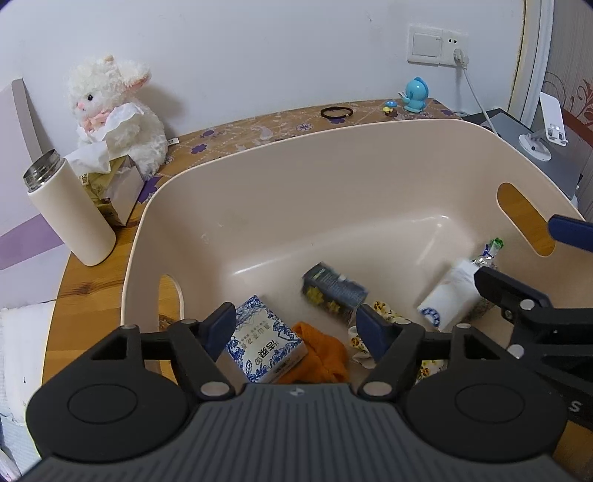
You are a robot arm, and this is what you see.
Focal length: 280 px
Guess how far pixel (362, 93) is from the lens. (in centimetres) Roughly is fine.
50 centimetres.
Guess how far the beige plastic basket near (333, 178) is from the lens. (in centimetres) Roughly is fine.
22 centimetres.
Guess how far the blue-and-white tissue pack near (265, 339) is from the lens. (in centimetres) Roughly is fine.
19 centimetres.
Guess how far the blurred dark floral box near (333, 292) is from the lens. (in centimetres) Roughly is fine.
21 centimetres.
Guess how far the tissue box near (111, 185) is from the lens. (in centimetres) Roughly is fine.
30 centimetres.
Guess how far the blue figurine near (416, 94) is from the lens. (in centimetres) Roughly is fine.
44 centimetres.
